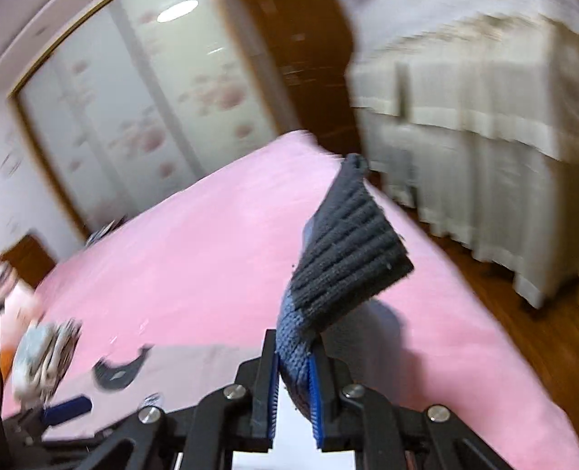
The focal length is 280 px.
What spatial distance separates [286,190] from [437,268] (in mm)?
465

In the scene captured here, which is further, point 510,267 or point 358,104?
point 358,104

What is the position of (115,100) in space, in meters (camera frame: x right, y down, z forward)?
(-1.391, -1.127, 1.743)

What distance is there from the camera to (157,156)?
202.6 centimetres

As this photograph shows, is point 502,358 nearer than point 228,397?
No

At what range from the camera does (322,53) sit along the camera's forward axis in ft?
7.571

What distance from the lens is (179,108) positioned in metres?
1.876

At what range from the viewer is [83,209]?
2.145m

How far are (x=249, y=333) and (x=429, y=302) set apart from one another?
9.10 inches

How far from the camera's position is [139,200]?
2179mm

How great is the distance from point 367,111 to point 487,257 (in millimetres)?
1132

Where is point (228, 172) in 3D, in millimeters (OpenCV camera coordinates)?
(-287, -299, 1284)

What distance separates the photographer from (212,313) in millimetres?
420

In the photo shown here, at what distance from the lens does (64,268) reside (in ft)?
4.822

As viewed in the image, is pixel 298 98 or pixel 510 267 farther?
pixel 298 98

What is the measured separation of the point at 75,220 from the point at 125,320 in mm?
2367

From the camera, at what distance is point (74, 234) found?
6.946 ft

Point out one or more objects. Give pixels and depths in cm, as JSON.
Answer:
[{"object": "blue-grey sleeve", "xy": [336, 269], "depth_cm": 9.3}, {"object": "cream-covered bed", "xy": [495, 110], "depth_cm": 54.2}]
